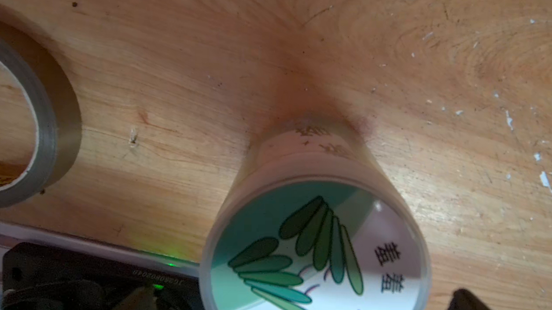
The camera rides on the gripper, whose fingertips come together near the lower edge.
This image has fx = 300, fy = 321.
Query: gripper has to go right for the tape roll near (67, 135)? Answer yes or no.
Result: no
